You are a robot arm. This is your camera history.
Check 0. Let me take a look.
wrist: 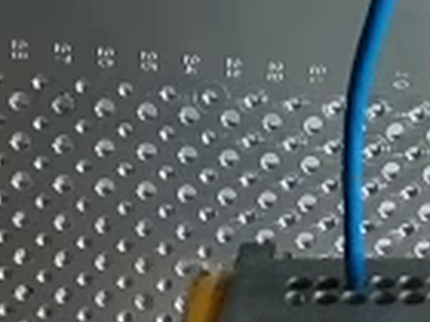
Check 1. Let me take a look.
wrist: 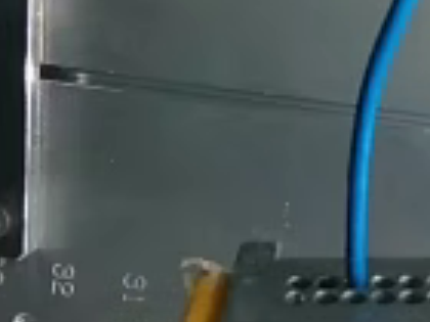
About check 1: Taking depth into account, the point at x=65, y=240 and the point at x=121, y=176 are 2.4 centimeters apart.
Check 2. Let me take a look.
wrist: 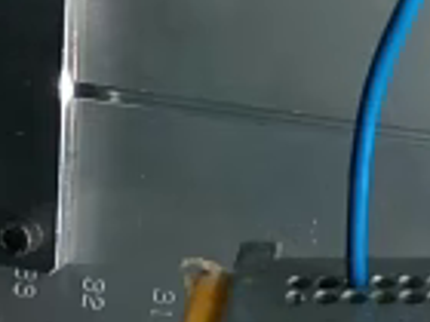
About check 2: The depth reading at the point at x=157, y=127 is 24.7 centimeters.
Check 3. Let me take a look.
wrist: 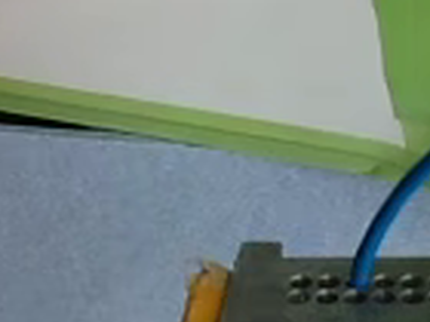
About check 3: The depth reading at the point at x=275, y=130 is 40.3 centimeters.
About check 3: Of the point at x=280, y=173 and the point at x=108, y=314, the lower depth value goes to the point at x=280, y=173.
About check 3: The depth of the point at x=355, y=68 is 34.7 centimeters.
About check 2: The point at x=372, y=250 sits 23.4 centimeters from the camera.
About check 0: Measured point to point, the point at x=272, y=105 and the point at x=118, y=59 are 7.5 centimeters apart.
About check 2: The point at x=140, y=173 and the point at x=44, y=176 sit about 2.5 centimeters from each other.
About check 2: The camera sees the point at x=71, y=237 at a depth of 26.1 centimeters.
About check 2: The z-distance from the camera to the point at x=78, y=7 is 24.8 centimeters.
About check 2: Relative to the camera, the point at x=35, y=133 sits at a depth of 25.4 centimeters.
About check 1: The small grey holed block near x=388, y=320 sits 11.8 centimeters from the camera.
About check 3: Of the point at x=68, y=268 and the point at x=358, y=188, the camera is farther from the point at x=68, y=268.
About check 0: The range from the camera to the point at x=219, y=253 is 47.2 centimeters.
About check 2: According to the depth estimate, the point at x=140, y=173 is 25.1 centimeters from the camera.
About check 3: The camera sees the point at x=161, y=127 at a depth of 43.8 centimeters.
